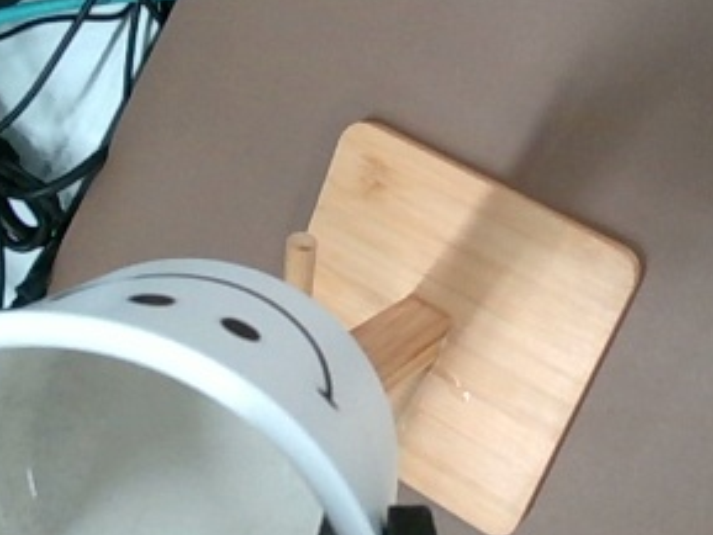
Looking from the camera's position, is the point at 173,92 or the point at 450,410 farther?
the point at 173,92

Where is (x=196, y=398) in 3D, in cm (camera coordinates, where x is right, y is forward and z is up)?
(-3.4, 21.5, -2.8)

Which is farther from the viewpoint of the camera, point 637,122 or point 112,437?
point 637,122

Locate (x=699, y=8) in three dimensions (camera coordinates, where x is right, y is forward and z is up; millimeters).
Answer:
(146, 391, 110)

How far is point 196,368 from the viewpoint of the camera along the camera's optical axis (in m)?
0.138

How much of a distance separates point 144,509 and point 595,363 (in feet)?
0.884

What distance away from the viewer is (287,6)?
0.488 meters

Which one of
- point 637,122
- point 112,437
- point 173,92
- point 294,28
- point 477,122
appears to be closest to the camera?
point 112,437

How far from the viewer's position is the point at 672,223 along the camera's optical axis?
41.2 cm

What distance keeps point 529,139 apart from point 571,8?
0.062 m

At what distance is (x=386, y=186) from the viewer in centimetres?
46.5

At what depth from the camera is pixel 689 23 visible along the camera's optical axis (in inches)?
15.51

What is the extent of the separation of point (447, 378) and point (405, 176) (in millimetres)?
101

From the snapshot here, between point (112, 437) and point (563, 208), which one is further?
point (563, 208)

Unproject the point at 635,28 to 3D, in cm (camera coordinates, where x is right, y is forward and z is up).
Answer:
(12.2, 40.5, 10.5)

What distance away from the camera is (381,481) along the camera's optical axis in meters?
0.159

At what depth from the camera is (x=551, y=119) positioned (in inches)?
16.96

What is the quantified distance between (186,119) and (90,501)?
346 mm

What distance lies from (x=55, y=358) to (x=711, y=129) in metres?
0.298

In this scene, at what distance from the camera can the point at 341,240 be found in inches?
18.97

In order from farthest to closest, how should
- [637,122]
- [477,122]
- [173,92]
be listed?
1. [173,92]
2. [477,122]
3. [637,122]

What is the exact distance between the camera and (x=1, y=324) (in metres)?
0.138

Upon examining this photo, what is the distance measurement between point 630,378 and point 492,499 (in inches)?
3.70
